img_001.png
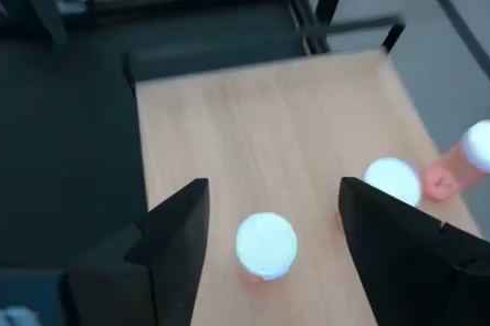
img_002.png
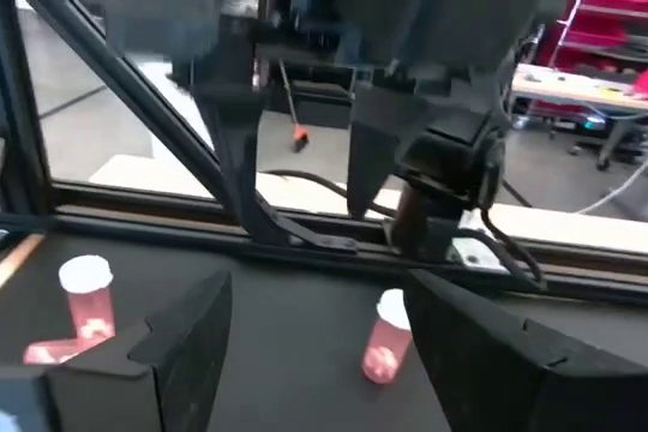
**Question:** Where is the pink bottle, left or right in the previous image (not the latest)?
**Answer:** Right

